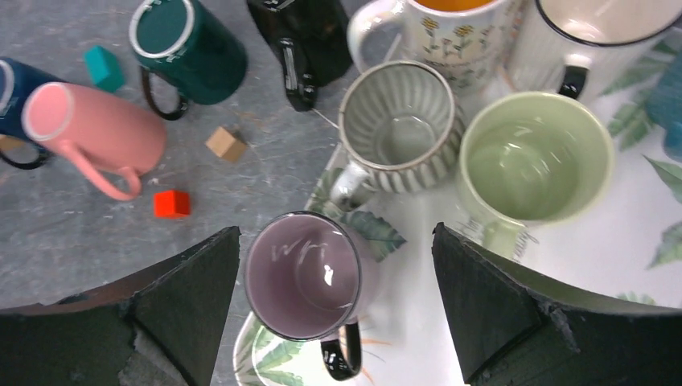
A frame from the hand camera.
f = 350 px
If the green mug at pixel column 536, row 152 is tapped gently on its right side as the camera sees it, so it shifts a bit, are the navy mug at pixel column 22, row 78 and the green mug at pixel column 536, row 152 closer together or further apart afterwards?
closer together

Scanning the gripper right-to-left across the camera view, does it line up with the green mug at pixel column 536, row 152 before or after crossing where it is now?
before

Starting at the navy mug at pixel column 22, row 78 in the picture, which direction, left or right, leads horizontally to the purple mug at pixel column 311, row 273?
right

If you crop this photo from the top edge downward, is the purple mug at pixel column 311, row 273 the last of the two to be cut away, compared with the green mug at pixel column 536, row 152?
yes

If the photo is cropped starting at the upper edge, would the green mug at pixel column 536, row 152 be removed before the purple mug at pixel column 311, row 273?
yes

